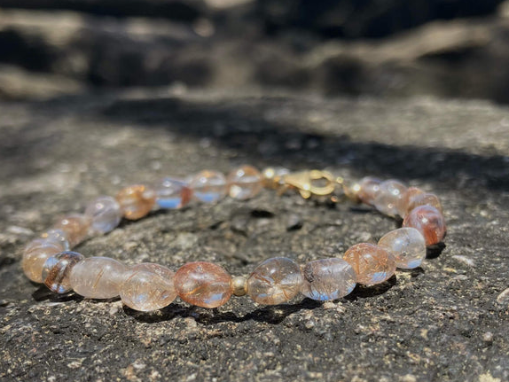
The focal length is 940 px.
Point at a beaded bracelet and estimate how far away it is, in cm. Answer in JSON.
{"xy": [214, 276], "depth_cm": 13.1}
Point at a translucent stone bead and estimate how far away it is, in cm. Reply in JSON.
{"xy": [203, 284], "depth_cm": 13.0}
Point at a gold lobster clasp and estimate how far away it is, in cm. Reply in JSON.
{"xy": [310, 183], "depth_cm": 15.8}
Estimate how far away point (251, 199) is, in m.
0.159
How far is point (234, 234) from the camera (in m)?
0.150
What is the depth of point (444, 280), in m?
0.132
